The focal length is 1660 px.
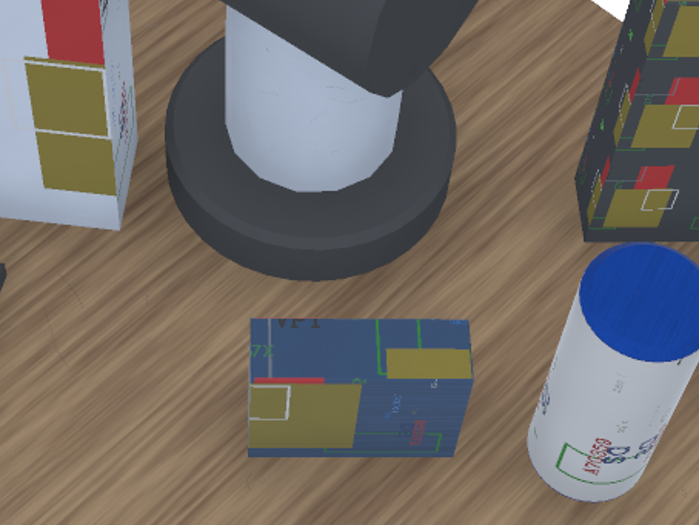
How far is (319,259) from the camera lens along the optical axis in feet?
2.478

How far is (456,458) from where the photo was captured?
732mm

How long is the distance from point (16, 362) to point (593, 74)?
329mm

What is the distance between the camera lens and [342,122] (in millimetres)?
718

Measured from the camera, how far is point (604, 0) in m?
1.688

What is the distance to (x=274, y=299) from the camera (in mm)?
769

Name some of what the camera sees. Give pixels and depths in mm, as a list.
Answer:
- can (621, 368): 624 mm

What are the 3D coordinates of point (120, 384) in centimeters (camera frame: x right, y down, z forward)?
(-10.2, 5.4, 74.0)

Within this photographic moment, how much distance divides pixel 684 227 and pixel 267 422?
0.231 meters

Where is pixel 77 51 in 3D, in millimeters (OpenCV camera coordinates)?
(-111, -86, 674)

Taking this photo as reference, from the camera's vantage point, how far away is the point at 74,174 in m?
0.748

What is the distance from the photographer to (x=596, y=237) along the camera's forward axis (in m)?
0.794

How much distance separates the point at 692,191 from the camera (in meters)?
0.765
